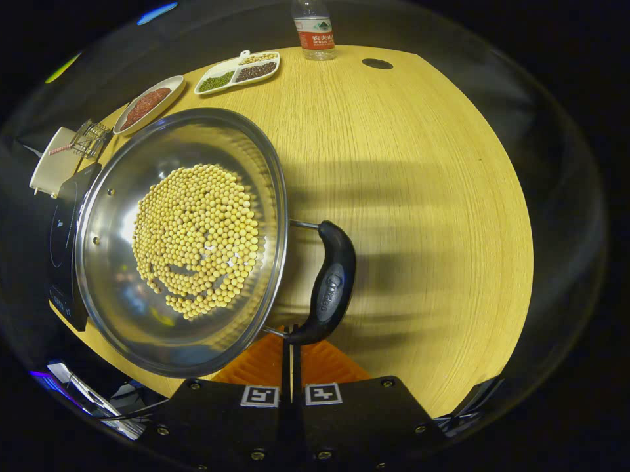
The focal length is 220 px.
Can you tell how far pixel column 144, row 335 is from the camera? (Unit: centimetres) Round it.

Pixel column 144, row 335 is at a depth of 14 centimetres.

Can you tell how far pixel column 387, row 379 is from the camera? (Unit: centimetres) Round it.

Pixel column 387, row 379 is at a depth of 7 centimetres.

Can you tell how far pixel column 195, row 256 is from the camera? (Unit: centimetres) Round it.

Pixel column 195, row 256 is at a depth of 18 centimetres.

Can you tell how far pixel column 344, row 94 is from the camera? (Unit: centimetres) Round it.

Pixel column 344, row 94 is at a depth of 21 centimetres.

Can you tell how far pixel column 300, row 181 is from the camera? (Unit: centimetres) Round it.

Pixel column 300, row 181 is at a depth of 19 centimetres.

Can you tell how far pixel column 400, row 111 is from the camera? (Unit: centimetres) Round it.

Pixel column 400, row 111 is at a depth of 20 centimetres.

